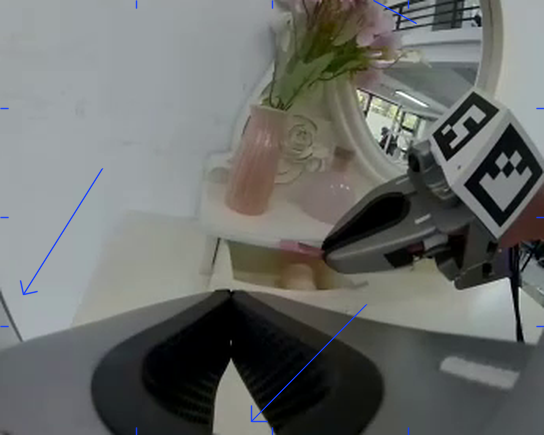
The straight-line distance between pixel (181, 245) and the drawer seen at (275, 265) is 14 centimeters.
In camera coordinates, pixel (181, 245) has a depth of 34 centimeters.
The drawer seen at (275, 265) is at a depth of 32 centimeters.
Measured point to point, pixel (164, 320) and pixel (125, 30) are 39 centimeters apart.
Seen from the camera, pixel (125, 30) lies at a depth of 24 centimeters.
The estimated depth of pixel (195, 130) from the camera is 34 centimeters.
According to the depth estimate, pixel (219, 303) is 10 centimeters from the camera.
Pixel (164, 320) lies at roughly 8 centimeters from the camera.
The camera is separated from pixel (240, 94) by 33 centimeters.
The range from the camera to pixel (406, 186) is 22 centimeters.
